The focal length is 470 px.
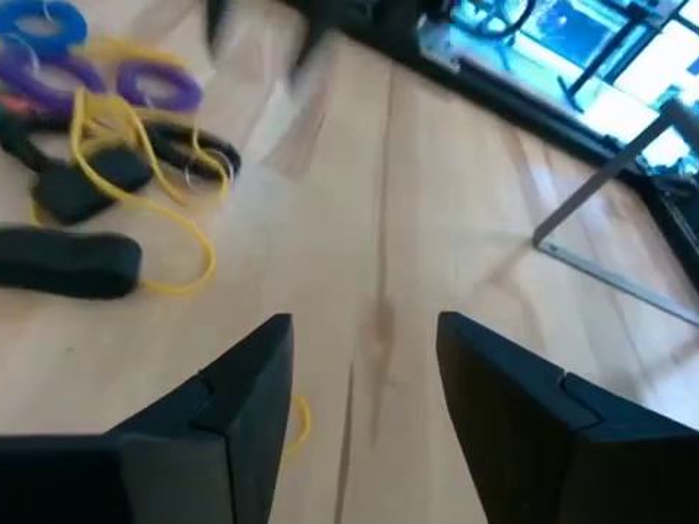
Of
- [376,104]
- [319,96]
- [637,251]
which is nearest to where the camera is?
[319,96]

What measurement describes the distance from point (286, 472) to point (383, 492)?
0.042 meters

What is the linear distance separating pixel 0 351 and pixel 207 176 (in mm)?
135

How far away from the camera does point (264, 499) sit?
7.9 cm

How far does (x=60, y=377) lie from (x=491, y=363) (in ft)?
0.498

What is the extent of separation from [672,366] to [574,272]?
0.312 feet

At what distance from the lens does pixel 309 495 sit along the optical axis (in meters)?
0.178

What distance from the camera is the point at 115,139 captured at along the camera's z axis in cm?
22.6

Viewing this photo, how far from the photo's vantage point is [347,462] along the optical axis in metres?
0.193

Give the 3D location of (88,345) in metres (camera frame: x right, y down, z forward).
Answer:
(-0.098, 0.032, 0.174)

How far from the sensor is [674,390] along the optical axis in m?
0.340

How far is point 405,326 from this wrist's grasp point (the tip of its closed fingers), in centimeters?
15.3

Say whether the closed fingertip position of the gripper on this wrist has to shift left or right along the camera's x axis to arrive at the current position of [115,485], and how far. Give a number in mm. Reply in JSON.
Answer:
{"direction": "left", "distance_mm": 23}

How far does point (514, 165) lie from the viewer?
473 millimetres

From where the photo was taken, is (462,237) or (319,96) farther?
(319,96)

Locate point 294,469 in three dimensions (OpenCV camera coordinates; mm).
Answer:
(-21, 80, 181)

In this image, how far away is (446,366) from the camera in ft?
0.338

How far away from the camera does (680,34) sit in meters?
3.677

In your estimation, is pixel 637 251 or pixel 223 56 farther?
pixel 637 251

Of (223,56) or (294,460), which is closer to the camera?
(294,460)

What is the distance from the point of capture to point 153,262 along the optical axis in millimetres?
211

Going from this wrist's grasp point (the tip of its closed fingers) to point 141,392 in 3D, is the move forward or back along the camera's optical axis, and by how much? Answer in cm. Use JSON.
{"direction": "forward", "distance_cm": 6.3}

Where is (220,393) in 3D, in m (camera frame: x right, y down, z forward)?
(-0.019, 0.019, 0.068)

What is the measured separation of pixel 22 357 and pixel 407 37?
0.471 m

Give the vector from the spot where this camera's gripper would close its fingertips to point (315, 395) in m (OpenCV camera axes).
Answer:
(-0.021, 0.040, 0.097)

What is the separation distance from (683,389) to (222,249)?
0.337 m

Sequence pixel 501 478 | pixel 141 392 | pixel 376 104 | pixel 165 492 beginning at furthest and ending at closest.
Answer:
pixel 376 104 → pixel 141 392 → pixel 501 478 → pixel 165 492
